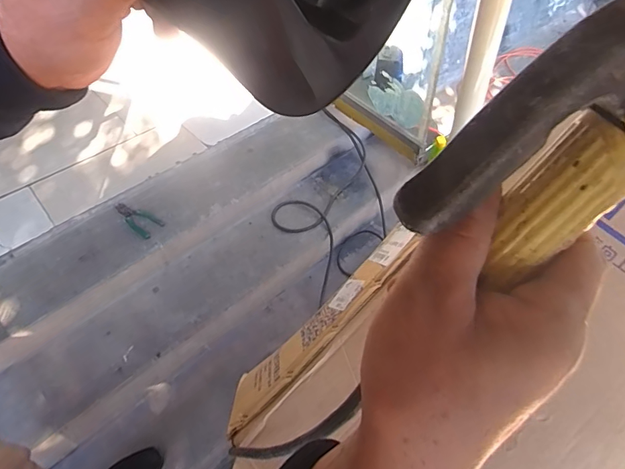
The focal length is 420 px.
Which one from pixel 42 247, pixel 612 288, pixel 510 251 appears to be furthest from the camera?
pixel 42 247

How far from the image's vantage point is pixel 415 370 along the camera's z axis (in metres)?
0.163

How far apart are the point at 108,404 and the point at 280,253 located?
25.36 inches

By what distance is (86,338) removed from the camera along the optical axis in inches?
50.02

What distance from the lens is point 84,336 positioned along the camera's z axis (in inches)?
50.22

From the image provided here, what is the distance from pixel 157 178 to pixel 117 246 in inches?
11.24

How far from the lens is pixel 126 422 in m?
1.253

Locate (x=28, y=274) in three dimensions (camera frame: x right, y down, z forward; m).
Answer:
(-0.833, 0.115, 1.289)

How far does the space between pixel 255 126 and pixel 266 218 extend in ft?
1.281

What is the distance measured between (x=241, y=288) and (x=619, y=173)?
128.2cm

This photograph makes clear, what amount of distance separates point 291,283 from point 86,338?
63.2cm

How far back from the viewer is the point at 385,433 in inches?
6.64

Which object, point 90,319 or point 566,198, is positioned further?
point 90,319

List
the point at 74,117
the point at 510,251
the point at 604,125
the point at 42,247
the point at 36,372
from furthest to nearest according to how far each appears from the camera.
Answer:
1. the point at 74,117
2. the point at 42,247
3. the point at 36,372
4. the point at 510,251
5. the point at 604,125

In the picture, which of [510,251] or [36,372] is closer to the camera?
[510,251]

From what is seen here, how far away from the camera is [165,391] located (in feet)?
4.246

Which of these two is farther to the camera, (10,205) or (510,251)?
(10,205)

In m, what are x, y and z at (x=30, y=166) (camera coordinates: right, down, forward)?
(-1.006, -0.249, 1.539)

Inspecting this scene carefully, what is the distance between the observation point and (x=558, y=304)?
163mm

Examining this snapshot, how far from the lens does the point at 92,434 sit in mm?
1209

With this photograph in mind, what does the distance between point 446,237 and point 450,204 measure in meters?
0.028

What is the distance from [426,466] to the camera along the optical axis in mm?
166

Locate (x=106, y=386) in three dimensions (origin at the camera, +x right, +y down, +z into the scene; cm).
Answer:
(-54.8, 40.3, 118.3)
